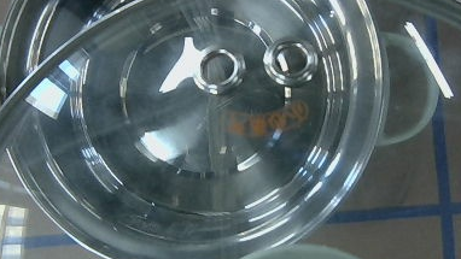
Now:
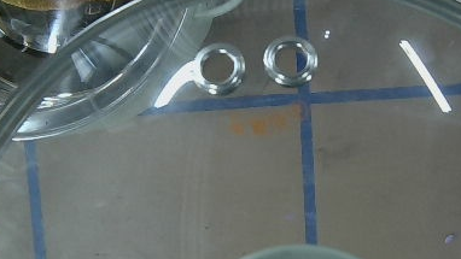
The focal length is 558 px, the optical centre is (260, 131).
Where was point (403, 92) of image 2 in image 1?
out of view
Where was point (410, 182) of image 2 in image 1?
out of view
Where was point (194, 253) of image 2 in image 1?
out of view
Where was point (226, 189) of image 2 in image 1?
out of view
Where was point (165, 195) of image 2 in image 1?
out of view
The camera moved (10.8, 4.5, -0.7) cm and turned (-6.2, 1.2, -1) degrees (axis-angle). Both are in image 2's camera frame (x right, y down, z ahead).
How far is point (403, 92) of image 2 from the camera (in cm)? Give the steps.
Match in image 1: out of view, so can't triangulate
Estimated depth ~ 46.2 cm
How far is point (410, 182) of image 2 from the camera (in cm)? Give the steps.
Match in image 1: out of view, so can't triangulate
Estimated depth ~ 47.1 cm
